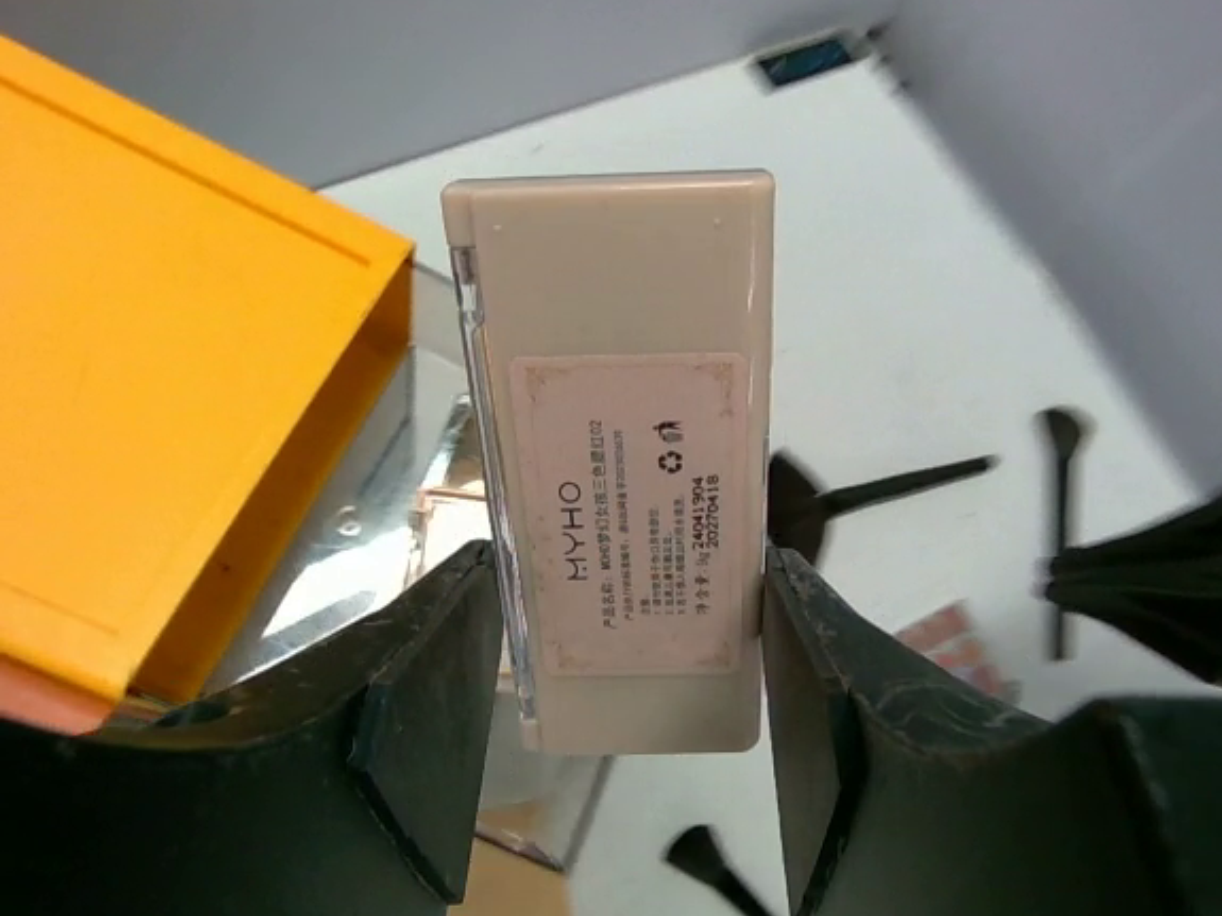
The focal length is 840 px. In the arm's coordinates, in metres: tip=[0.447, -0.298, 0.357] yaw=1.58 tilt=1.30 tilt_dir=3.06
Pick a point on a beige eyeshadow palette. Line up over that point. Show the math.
Beige eyeshadow palette: at (617, 336)
Spot straight below the gripper: (634, 565)
Error right in the image ≈ -0.013 m
Error up in the image ≈ 0.021 m
Image right, in the arm's axes = (cos(yaw), sin(yaw)) = (cos(1.58), sin(1.58)) = (-0.009, 1.000)
Image up, in the arm's axes = (-sin(yaw), cos(yaw)) = (-1.000, -0.009)
Move = error right × image right + error up × image up = -0.013 × (-0.009, 1.000) + 0.021 × (-1.000, -0.009) = (-0.021, -0.013) m
Goal = tip + move = (0.447, -0.298) + (-0.021, -0.013) = (0.426, -0.311) m
Length of the move = √((-0.021)² + (-0.013)²) = 0.025 m
Lined up already (within 0.02 m)? 0.025 ≥ 0.02, so no
